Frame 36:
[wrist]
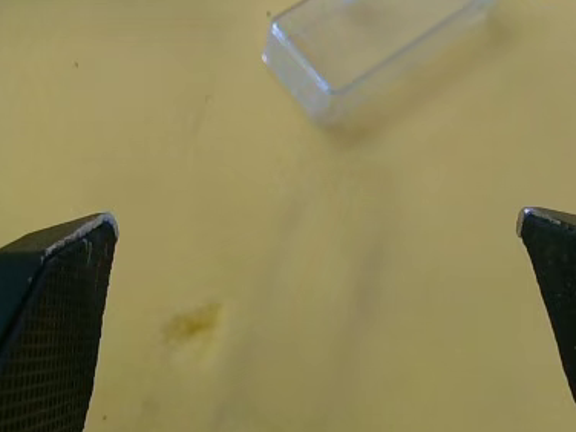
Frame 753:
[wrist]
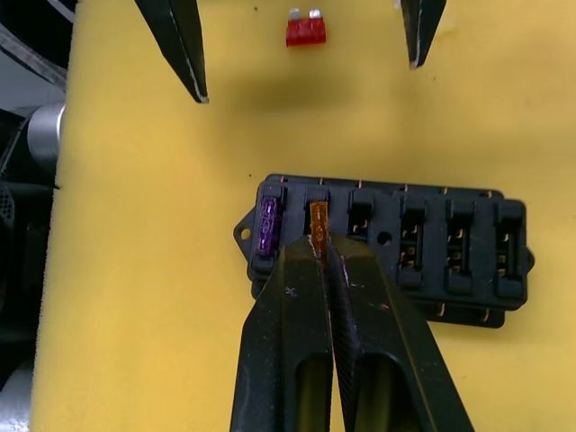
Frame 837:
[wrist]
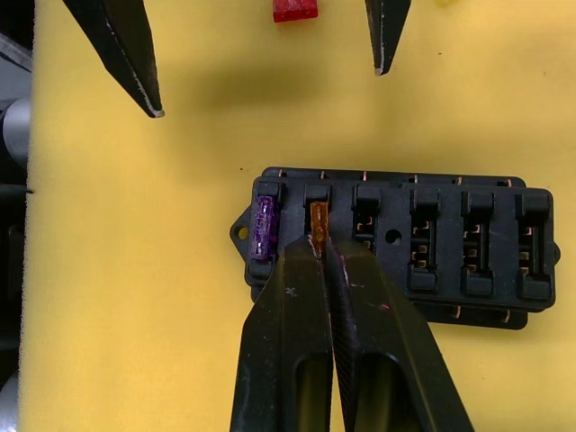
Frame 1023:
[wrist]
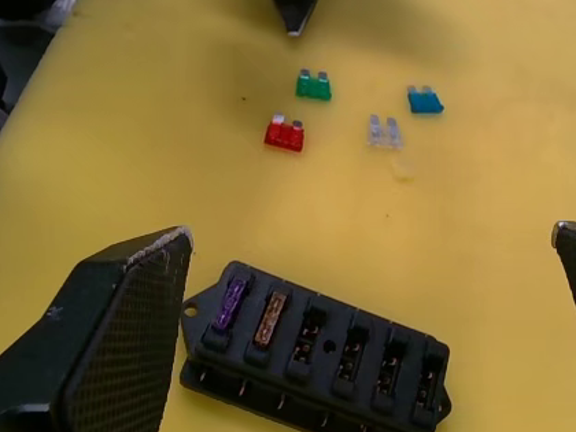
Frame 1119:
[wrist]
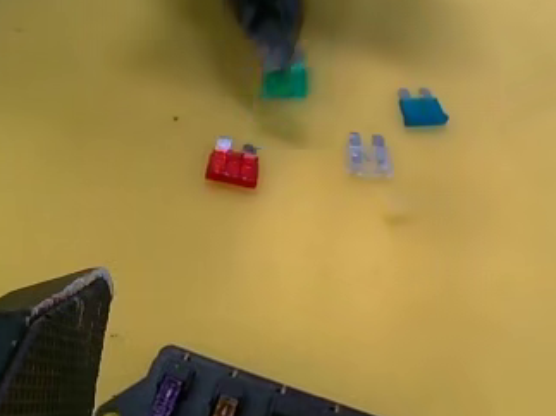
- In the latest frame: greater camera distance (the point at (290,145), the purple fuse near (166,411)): point at (290,145)
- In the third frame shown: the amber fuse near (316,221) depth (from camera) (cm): 10.7
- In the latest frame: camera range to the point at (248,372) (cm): 19.1
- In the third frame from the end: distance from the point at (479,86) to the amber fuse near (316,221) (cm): 8.3
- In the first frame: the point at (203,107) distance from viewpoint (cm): 19.7
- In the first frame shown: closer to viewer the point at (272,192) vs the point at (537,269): point at (537,269)
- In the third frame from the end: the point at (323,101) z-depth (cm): 13.7
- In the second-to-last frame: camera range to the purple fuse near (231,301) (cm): 18.7
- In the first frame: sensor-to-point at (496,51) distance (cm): 22.3
